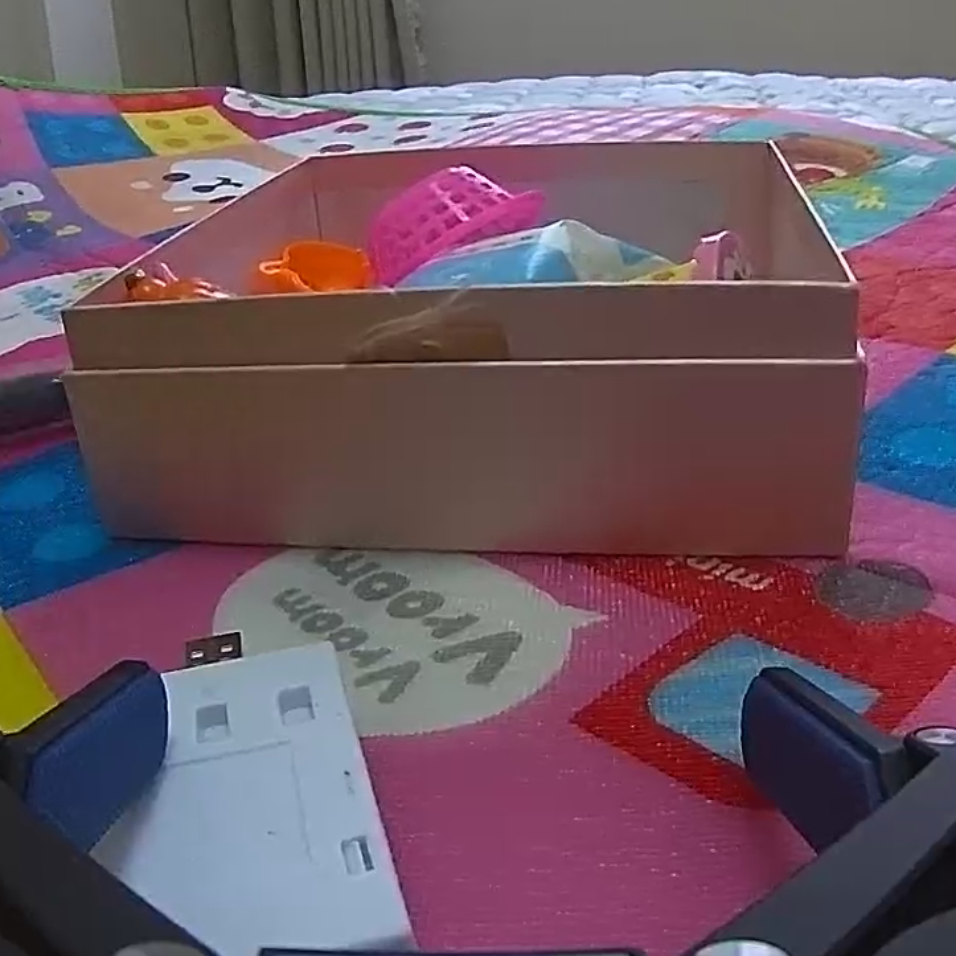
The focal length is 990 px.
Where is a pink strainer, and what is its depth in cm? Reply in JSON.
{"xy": [454, 205], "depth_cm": 34.3}
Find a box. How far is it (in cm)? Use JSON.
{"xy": [689, 414], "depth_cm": 21.0}
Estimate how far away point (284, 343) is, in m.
0.226
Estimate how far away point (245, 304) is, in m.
0.224
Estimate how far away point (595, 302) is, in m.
0.206
